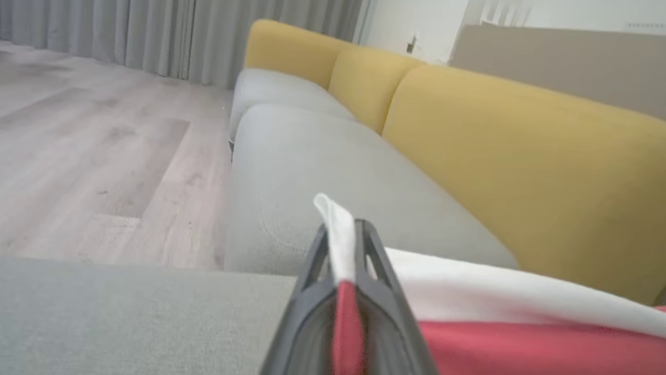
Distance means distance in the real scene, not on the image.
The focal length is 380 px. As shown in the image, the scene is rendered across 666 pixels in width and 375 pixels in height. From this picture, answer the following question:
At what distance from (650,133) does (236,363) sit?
0.791 metres

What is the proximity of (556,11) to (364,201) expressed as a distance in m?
1.453

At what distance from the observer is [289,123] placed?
1233 mm

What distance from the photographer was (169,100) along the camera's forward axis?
8.374ft

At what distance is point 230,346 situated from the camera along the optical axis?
1.054 ft

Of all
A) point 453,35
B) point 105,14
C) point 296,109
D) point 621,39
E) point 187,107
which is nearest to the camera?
point 621,39

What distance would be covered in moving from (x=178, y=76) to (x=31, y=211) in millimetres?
2594

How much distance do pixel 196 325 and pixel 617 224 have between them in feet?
2.414

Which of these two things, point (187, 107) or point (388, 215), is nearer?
point (388, 215)

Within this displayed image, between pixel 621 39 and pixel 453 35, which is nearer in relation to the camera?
pixel 621 39

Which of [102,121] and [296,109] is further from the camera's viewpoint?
[102,121]

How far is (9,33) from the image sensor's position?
3.004m

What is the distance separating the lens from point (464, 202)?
104.9 cm

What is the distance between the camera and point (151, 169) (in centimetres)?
149.7

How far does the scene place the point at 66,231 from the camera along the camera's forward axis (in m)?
1.012

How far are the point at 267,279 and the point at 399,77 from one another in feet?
4.582

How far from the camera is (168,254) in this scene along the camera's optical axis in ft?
3.377

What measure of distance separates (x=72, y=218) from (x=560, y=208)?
1.244m

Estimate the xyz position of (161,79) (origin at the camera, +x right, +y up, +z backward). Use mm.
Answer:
(-1395, 876, -3126)

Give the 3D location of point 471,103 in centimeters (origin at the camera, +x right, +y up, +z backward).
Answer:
(41.2, 25.2, -111.7)

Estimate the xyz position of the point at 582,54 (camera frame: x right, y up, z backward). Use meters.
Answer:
(0.752, 0.402, -1.109)

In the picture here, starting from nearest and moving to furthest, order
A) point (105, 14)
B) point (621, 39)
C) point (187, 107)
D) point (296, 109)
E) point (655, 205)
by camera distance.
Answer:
1. point (655, 205)
2. point (621, 39)
3. point (296, 109)
4. point (187, 107)
5. point (105, 14)

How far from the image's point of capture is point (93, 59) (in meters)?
3.156
